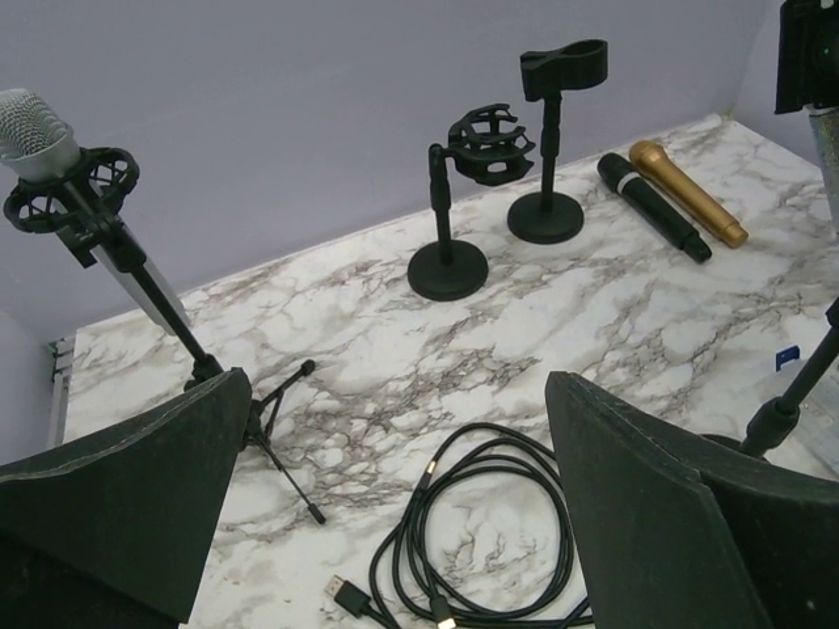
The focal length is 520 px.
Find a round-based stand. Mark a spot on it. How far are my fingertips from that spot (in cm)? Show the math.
Where the fingertips would meet: at (400, 385), depth ≈ 14.9 cm
Round-based stand: at (435, 281), depth ≈ 68.0 cm
Ahead = object depth - fingertip depth = 68.0 - 14.9 = 53.1 cm
Right of the fingertips ≈ 2.3 cm
Down from the fingertips ≈ -7.1 cm
Total distance = sqrt(ahead^2 + right^2 + down^2) = sqrt(53.1^2 + 2.3^2 + (-7.1)^2) = 53.6 cm
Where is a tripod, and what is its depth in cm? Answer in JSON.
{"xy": [76, 206], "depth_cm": 36.7}
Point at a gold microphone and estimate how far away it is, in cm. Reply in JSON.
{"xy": [648, 156], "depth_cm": 77.5}
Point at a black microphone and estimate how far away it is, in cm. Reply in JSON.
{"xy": [622, 177], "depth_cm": 75.3}
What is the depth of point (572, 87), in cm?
59.3
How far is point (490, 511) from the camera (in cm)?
48.5
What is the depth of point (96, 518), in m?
0.078
